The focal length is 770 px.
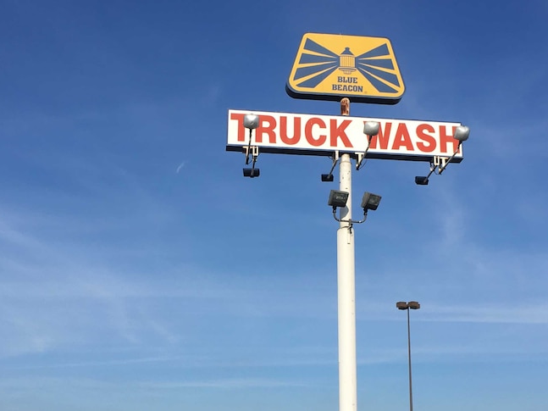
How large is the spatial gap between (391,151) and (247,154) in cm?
381

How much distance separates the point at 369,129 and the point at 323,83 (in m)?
3.75

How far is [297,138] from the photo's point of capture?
20.0m

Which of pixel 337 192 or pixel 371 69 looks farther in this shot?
pixel 371 69

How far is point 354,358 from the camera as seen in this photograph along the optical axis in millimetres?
18138

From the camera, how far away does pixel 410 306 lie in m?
45.9

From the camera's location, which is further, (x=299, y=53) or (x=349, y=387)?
(x=299, y=53)

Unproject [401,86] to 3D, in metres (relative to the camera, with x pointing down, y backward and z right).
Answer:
(-3.40, -21.72, 3.61)

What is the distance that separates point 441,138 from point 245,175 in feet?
17.7

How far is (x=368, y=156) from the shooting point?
799 inches

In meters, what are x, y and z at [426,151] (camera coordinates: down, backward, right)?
(-1.44, -20.32, 4.06)

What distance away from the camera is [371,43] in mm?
22059

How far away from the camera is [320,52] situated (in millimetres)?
21760

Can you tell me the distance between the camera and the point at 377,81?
70.8 ft

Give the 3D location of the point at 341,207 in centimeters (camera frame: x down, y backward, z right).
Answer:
(4, -1866, 165)

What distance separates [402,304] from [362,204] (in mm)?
29060

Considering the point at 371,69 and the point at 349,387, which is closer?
the point at 349,387

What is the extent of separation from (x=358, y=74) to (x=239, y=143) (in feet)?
13.9

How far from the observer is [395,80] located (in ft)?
71.3

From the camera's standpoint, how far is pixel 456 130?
18682mm

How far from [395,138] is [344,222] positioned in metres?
2.96
